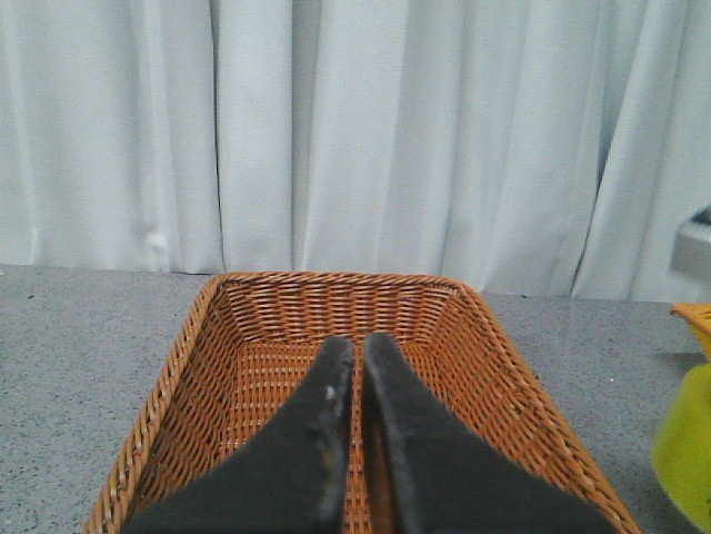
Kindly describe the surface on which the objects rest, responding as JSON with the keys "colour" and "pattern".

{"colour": "grey", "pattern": "speckled"}

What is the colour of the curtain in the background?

The curtain is white to pale grey.

From the tips of the fingers, how far is it to the tape at <688, 456> (centimeters)?

26.1 centimetres

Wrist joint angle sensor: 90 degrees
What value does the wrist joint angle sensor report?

90 degrees

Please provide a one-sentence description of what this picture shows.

An empty brown woven basket stands on a speckled grey surface in front of a pale curtain, with dark gripper fingers in the foreground and partly visible yellow-green, orange and whitish objects at the right edge.

How far should the end effector advance along its axis to be level with the brown basket at <279, 335> (centimeters)?

34.2 centimetres

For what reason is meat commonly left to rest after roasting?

Resting allows the meat to retain more of its juices when it is carved.

